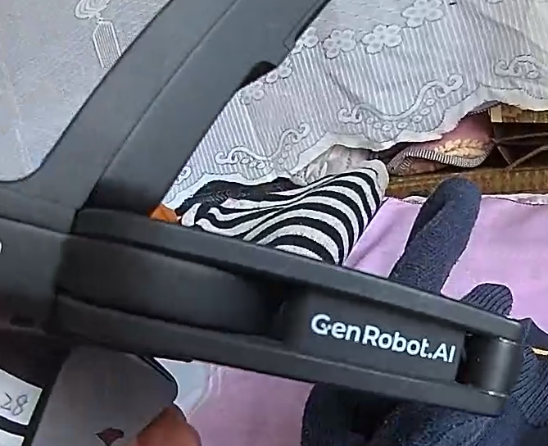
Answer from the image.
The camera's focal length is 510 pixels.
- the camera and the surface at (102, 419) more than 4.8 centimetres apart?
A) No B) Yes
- B
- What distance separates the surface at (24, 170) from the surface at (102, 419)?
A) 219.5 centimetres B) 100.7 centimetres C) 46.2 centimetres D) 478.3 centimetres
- B
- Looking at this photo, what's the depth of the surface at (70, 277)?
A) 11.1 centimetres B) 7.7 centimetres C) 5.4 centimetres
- B
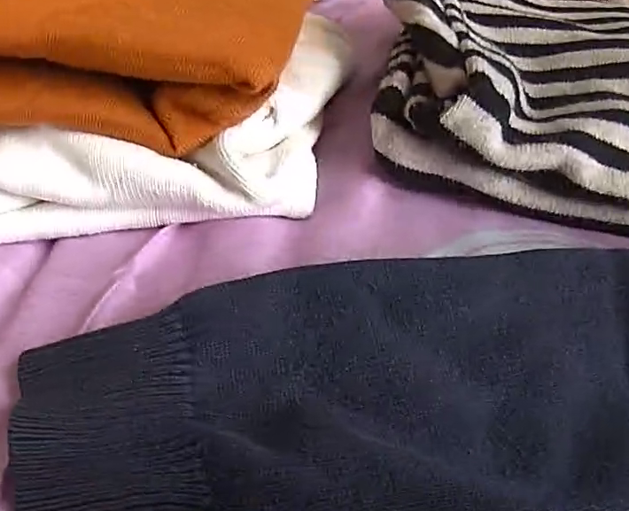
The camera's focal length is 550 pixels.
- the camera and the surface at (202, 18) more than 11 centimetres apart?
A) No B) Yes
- B
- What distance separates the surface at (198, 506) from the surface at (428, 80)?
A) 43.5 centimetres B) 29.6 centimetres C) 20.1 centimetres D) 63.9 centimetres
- C
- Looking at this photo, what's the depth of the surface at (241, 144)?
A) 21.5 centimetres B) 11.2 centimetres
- A
